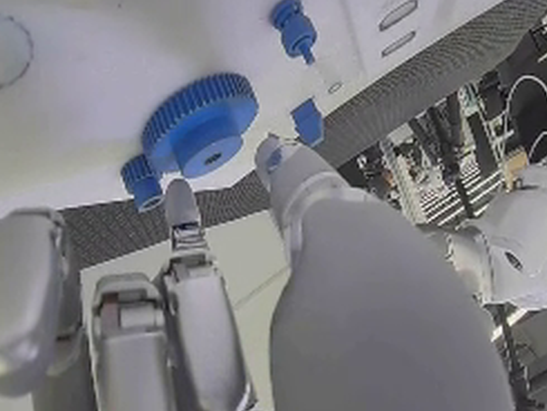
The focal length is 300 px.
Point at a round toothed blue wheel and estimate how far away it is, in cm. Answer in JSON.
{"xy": [199, 128], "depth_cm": 12.9}
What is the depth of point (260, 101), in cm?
17.1
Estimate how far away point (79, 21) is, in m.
0.063
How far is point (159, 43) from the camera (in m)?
0.089
